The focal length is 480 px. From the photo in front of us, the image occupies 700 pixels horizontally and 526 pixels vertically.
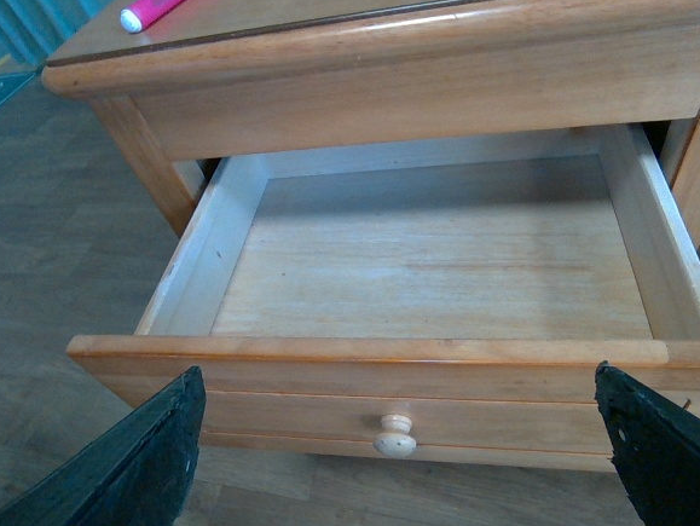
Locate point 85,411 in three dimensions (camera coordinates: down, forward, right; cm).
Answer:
(23.5, 75.2, -41.8)

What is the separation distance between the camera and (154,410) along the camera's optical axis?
82 millimetres

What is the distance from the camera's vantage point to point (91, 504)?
0.06 metres

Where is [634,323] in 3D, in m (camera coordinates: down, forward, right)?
(0.042, 0.330, 0.198)

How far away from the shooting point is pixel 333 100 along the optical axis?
311 mm

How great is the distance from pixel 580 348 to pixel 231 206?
31.7 centimetres

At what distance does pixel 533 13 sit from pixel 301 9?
133 mm

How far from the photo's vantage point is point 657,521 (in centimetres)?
8.2

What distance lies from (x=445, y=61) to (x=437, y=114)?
36mm

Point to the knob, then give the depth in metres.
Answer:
(395, 435), 0.266 metres

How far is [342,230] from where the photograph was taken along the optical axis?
1.464 ft

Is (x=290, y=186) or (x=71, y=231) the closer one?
(x=290, y=186)

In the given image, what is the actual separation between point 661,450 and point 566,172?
1.310 feet

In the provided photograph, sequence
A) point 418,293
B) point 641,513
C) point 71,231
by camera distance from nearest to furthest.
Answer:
point 641,513 → point 418,293 → point 71,231

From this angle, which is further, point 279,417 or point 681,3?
point 279,417

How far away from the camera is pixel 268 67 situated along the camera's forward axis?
28.7cm

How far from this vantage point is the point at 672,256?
0.939ft

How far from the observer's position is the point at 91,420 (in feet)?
2.43
